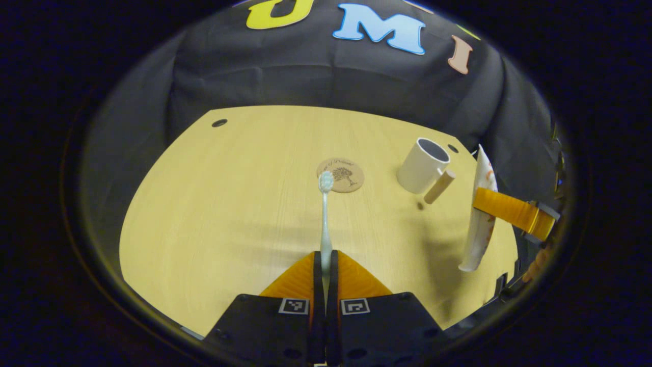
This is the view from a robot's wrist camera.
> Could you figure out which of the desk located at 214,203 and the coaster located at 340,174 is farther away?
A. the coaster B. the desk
A
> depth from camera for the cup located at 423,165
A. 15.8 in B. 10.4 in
B
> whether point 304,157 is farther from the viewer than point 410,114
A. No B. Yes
A
